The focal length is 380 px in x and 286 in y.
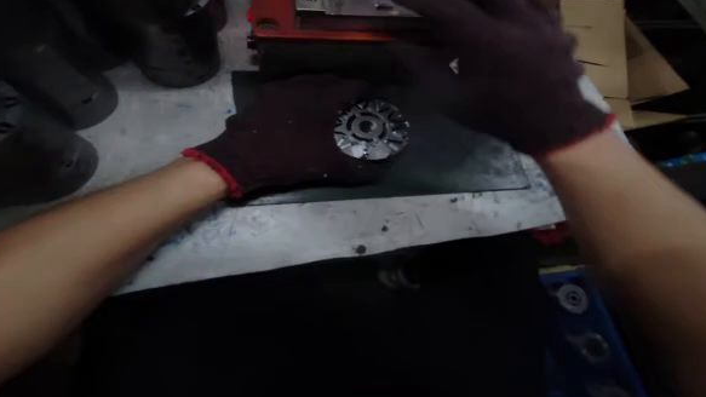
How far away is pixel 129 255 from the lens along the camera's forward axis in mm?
263

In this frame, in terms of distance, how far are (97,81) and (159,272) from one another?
0.198m

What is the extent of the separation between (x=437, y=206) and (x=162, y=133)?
10.07 inches

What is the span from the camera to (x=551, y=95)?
0.212 meters

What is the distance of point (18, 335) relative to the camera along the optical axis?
243mm

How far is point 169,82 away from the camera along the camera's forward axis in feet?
1.020

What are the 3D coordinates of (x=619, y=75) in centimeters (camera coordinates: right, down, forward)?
(43.8, -26.3, 60.0)

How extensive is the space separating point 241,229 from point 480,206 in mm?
210

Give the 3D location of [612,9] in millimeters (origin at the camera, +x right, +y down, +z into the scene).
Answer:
(449, -417, 580)

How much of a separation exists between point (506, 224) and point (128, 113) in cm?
35.8

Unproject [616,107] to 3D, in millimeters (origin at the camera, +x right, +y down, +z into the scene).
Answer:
(401, -181, 575)

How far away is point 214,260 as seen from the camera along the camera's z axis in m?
0.311

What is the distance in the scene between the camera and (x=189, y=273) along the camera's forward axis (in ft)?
1.006

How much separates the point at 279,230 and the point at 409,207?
0.114 meters

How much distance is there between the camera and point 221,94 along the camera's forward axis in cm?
33.1

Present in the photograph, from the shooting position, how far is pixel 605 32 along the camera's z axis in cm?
58.3

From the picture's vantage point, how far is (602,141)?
0.765ft
